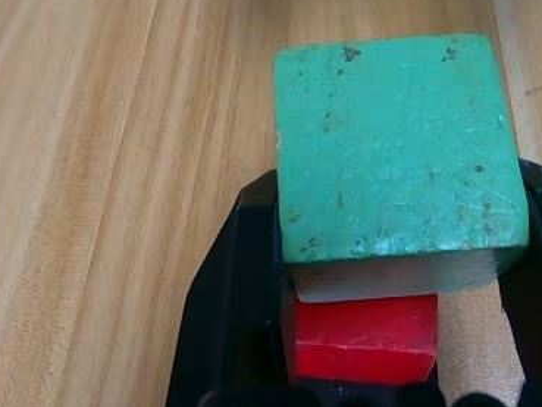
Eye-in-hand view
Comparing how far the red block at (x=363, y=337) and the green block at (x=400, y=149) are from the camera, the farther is the red block.
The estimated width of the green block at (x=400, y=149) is four centimetres.
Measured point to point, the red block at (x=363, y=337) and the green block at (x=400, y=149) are five centimetres apart.
